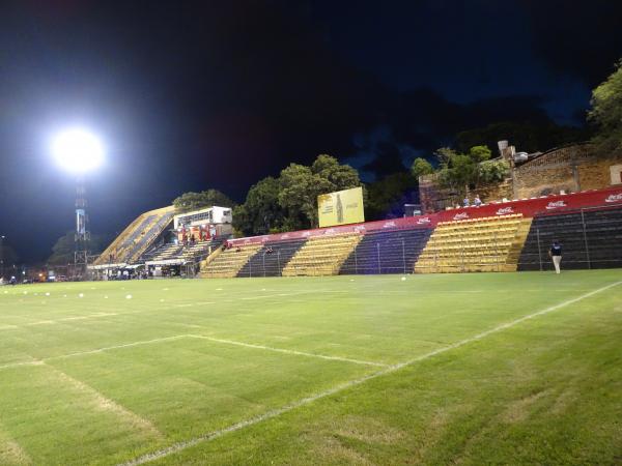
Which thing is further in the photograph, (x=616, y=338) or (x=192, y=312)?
(x=192, y=312)

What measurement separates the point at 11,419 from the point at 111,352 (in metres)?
2.78

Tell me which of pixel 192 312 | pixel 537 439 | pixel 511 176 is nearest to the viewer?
pixel 537 439

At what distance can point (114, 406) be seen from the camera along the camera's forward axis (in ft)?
13.2

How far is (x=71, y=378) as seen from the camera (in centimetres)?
516

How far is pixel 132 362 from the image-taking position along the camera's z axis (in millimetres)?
5793

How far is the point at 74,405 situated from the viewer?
4113mm

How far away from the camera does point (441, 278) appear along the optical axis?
20016 millimetres

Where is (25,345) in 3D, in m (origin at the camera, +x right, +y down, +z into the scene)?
(-5.18, 2.04, 7.68)

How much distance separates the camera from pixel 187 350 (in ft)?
21.0

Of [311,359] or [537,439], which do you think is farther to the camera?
[311,359]

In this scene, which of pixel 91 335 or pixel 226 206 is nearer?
pixel 91 335

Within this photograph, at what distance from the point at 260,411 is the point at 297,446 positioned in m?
0.79

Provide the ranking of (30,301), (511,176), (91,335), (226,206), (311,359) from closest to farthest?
(311,359), (91,335), (30,301), (511,176), (226,206)

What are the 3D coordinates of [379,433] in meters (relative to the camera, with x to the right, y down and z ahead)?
(0.50, 1.46, 3.08)

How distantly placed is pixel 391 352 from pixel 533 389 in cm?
200

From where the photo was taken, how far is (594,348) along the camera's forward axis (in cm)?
507

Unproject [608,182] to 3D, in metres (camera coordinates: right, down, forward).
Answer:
(20.24, -3.43, 28.86)

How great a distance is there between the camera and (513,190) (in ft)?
110

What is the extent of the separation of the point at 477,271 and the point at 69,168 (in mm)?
53872

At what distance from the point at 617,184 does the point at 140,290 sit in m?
31.5

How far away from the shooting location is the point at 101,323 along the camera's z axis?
10164mm

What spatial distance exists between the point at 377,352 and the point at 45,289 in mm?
39504
